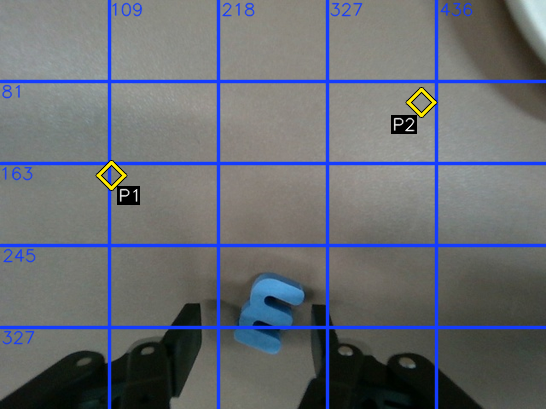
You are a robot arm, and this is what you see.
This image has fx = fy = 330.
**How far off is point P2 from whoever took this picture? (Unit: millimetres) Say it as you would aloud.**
One hundred forty-eight millimetres

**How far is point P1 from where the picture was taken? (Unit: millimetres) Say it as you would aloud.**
One hundred fifty-one millimetres

